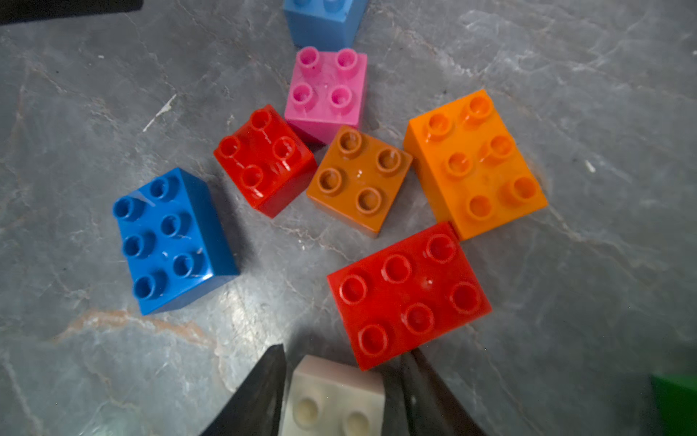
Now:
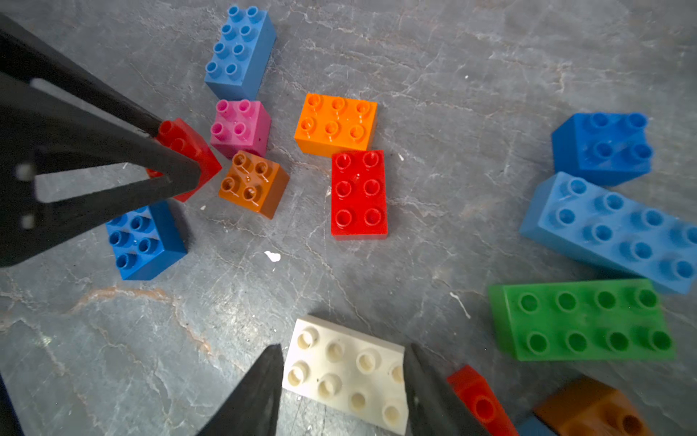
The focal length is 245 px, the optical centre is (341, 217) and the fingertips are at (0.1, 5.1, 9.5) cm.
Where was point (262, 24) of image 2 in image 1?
out of view
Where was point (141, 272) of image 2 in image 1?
[172, 304]
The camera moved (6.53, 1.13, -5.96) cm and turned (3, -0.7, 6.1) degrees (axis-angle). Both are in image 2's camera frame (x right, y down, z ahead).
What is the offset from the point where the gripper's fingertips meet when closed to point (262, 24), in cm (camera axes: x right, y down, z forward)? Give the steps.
In image 1: out of view, so can't triangulate
Estimated depth ≈ 18.4 cm
Right of the camera ≈ -6.0 cm
Down from the camera ≈ -13.6 cm
Offset = (right, down, depth) - fingertips = (-6.0, -13.6, 18.4) - (0.1, 5.1, 9.5) = (-6.1, -18.7, 8.9) cm
If I closed now, would that point be between the fingertips? no
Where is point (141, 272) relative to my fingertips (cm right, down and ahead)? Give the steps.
In image 1: (172, 304)
Lens distortion: small
Without the rotation = (172, 304) rotated by (-3, 0.7, -6.1) degrees = (184, 336)
Parallax in y = 336 - 272 = 64 px
Pixels from centre = 336 - 217 = 119 px
Depth = (focal length × move down - pixels from centre × move ahead) / parallax = (245 × 1.13 - 119 × (-5.96)) / 64 = (276.85 - (-709.24)) / 64 = 986.09 / 64 = 15.4 cm
Right of the camera ≈ -12.7 cm
Down from the camera ≈ 3.3 cm
Offset = (right, down, depth) - fingertips = (-12.7, 3.3, 15.4) - (0.1, 5.1, 9.5) = (-12.8, -1.8, 5.9) cm
If I closed now, would that point be between the fingertips? no
